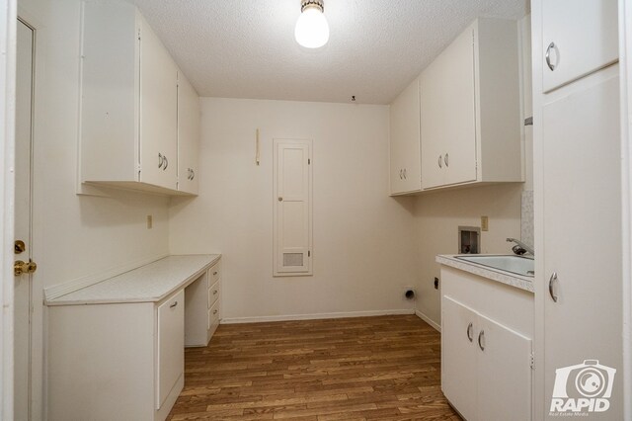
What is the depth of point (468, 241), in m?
2.297
